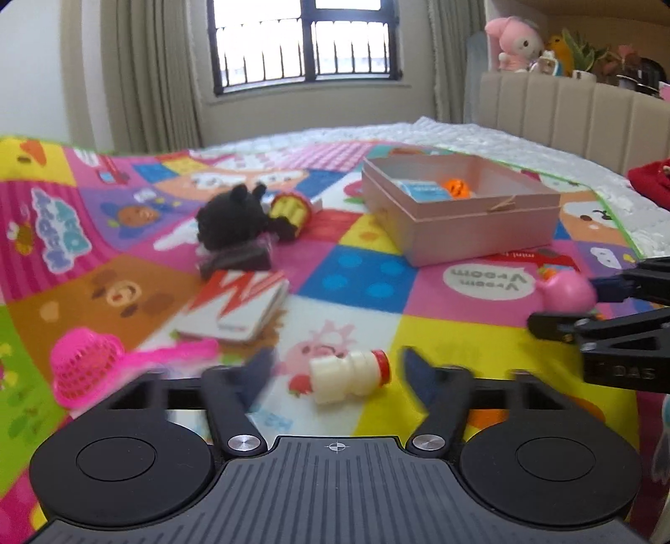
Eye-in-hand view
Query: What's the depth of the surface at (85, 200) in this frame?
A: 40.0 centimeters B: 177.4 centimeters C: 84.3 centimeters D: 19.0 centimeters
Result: A
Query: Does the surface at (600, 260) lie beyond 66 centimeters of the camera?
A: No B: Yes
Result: A
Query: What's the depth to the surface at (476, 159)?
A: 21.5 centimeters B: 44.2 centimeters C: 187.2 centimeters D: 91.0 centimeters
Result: B
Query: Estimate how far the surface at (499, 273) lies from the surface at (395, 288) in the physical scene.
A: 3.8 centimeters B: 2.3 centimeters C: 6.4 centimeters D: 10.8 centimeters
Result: D
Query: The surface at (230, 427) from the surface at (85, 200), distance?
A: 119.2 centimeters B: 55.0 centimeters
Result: B
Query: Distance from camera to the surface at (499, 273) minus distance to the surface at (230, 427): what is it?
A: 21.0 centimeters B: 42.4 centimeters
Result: A
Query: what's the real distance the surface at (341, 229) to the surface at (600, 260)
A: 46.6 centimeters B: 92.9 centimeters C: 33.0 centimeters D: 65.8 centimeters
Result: C
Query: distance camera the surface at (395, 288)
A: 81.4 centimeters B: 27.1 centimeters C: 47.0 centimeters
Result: B
